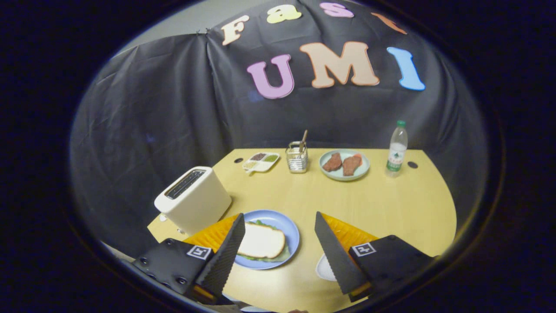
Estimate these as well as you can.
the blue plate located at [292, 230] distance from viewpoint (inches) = 12.4
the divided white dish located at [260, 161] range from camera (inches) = 26.0
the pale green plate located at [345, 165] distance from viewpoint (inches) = 20.1
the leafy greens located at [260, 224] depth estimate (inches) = 13.4
